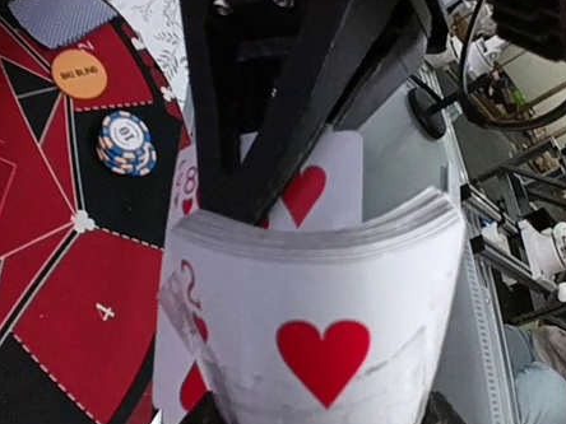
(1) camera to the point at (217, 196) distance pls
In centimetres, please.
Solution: 11.1
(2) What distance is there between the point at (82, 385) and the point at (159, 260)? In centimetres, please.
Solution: 10.6
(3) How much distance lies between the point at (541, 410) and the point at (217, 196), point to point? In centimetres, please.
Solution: 73.7
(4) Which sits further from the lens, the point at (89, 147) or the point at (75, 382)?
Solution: point at (89, 147)
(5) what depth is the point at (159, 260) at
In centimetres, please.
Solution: 30.2
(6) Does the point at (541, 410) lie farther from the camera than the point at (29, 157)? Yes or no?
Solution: yes
